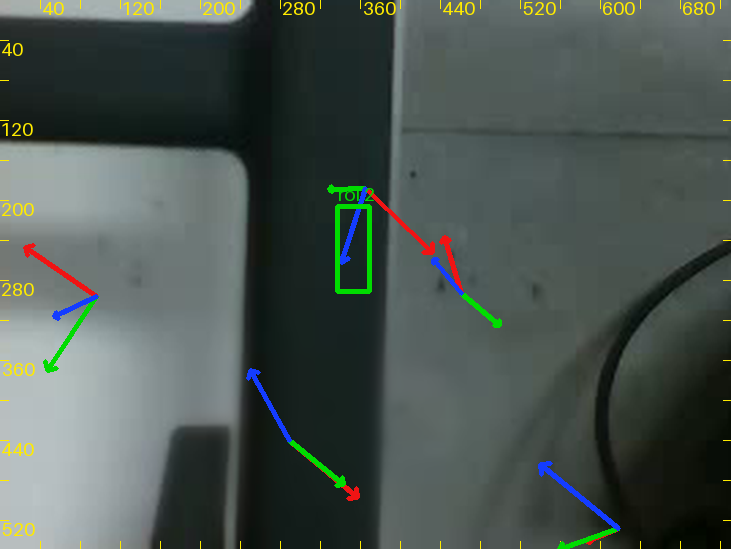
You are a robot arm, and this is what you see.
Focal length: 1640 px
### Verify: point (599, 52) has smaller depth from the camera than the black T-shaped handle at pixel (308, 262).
no

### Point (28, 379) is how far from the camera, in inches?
9.6

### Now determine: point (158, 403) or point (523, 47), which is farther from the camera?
point (523, 47)

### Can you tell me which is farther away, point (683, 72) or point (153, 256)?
point (683, 72)

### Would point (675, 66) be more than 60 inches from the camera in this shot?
no

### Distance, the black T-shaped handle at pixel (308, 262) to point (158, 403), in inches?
4.3

